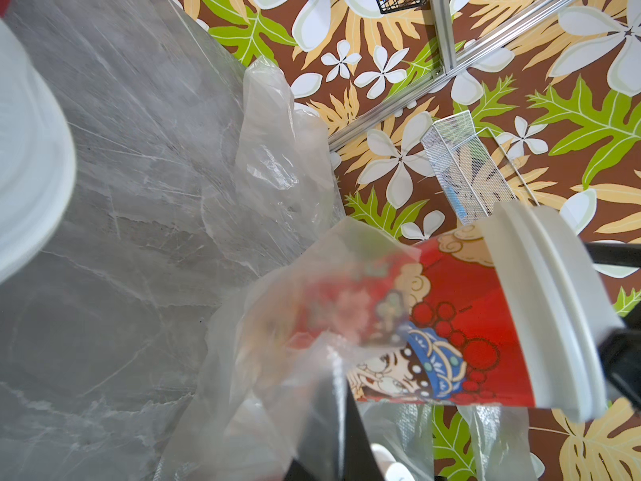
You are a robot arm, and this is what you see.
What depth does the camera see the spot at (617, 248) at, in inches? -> roughly 5.3 inches
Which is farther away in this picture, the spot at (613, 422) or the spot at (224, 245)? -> the spot at (613, 422)
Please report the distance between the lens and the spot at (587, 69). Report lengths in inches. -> roughly 22.0 inches
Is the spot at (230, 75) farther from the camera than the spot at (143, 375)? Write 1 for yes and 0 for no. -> 1
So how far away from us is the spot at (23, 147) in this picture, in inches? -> roughly 2.6 inches
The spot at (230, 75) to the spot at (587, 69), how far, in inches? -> roughly 29.5 inches
